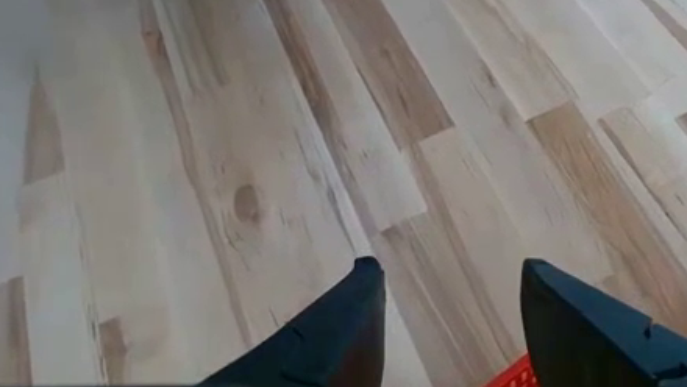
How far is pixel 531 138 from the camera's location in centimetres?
33.1

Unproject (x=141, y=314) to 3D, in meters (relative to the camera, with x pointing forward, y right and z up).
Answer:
(0.337, -0.125, -0.076)

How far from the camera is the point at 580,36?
0.357 metres

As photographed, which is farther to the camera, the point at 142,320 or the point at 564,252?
the point at 142,320

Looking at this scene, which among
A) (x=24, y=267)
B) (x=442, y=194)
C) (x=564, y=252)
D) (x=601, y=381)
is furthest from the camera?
(x=24, y=267)

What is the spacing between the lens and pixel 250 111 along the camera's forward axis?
389 millimetres

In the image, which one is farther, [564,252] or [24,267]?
[24,267]

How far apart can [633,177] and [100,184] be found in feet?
1.210

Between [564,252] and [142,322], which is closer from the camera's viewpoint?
[564,252]

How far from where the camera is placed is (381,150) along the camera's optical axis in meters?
0.351

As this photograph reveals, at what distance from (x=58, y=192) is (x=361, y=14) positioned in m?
0.262

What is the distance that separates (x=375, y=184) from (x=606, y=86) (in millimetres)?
178

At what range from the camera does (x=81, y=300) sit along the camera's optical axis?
1.149ft

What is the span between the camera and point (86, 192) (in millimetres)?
387

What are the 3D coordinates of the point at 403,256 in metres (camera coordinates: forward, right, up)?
(0.316, 0.039, -0.040)

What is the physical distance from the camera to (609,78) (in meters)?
0.337

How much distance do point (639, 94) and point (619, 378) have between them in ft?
1.083

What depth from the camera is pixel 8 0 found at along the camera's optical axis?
497mm

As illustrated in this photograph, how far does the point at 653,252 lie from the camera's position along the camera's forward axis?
283mm

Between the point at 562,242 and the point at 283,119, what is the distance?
0.703 feet

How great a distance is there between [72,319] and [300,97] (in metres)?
0.210

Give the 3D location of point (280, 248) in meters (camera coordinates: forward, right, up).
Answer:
(0.336, -0.039, -0.036)

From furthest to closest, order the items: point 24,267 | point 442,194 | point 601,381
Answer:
1. point 24,267
2. point 442,194
3. point 601,381
